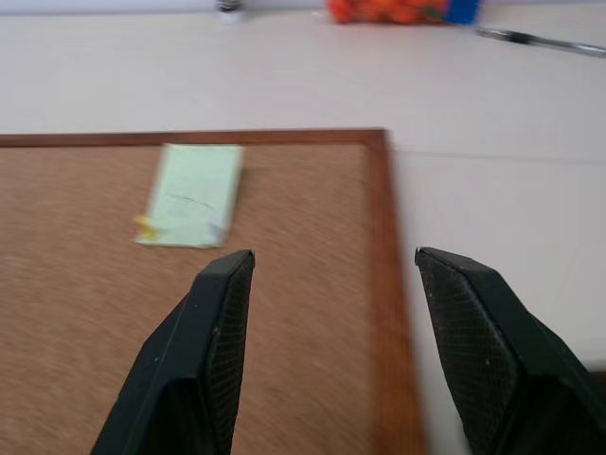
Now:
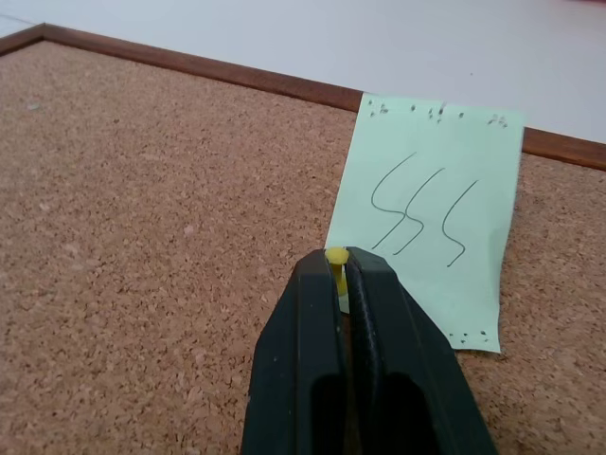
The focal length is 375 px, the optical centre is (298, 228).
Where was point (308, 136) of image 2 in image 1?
[139, 167]
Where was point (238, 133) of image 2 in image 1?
[97, 175]
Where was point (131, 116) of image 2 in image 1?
[26, 183]
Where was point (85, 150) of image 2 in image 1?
[2, 209]
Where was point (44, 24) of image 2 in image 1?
out of view
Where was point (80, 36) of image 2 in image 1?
out of view
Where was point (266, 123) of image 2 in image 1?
[114, 166]
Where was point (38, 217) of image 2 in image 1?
out of view
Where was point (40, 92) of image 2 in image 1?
out of view
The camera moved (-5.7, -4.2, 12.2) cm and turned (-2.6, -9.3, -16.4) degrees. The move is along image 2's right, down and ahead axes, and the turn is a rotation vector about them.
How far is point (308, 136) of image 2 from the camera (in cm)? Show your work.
Same point in image 1: (139, 167)
Lens distortion: small
Without the rotation = (139, 167) rotated by (2.6, 9.3, 16.4) degrees = (229, 120)
Parallax in x = 229 - 308 = -79 px
Pixels from centre = 229 - 298 = -69 px
Depth = (focal length × move right - pixels from centre × move ahead) / parallax = (375 × (-5.7) - (-69) × 12.2) / (-79) = (-2137.5 - (-841.8)) / (-79) = -1295.7 / (-79) = 16.4 cm
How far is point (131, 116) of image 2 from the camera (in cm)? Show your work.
Same point in image 1: (26, 183)
Lens distortion: small
Without the rotation = (26, 183) rotated by (2.6, 9.3, 16.4) degrees = (130, 110)
Parallax in y = 110 - 116 = -6 px, too small to triangulate
Estimated depth ≈ 16.9 cm
